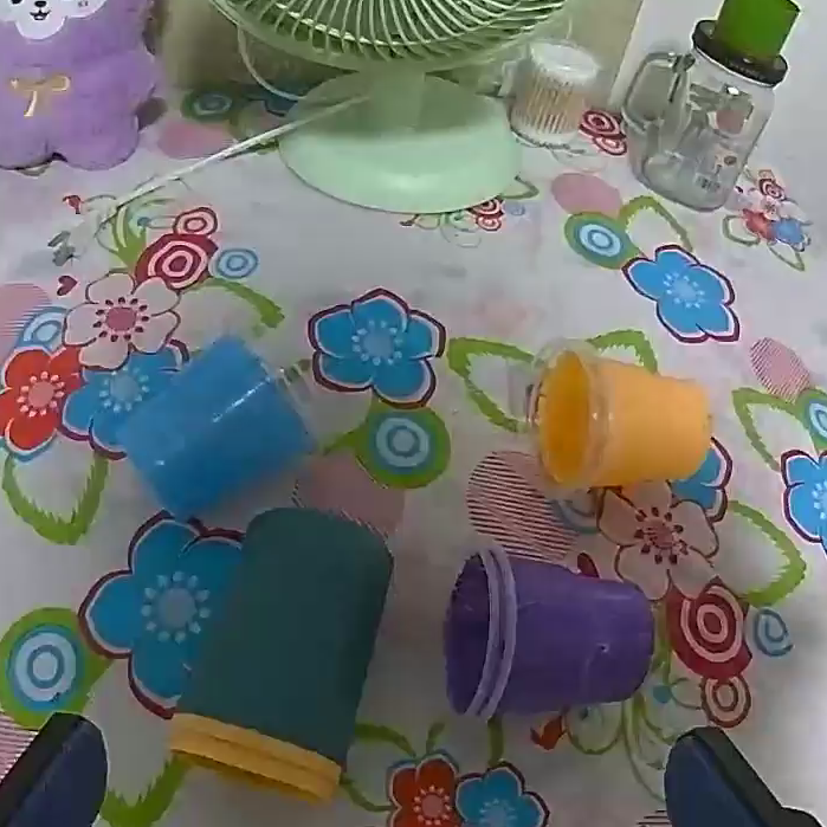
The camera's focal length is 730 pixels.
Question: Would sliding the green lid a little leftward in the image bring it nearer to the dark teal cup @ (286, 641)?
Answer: Yes.

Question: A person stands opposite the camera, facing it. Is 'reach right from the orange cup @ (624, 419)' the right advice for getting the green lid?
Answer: No.

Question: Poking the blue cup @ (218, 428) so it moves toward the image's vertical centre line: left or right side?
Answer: Left.

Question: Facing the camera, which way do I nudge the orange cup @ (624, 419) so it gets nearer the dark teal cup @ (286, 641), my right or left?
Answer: Right.

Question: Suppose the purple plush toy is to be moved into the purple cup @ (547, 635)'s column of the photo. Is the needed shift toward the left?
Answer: No.

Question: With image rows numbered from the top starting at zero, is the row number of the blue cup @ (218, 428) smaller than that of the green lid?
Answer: No.

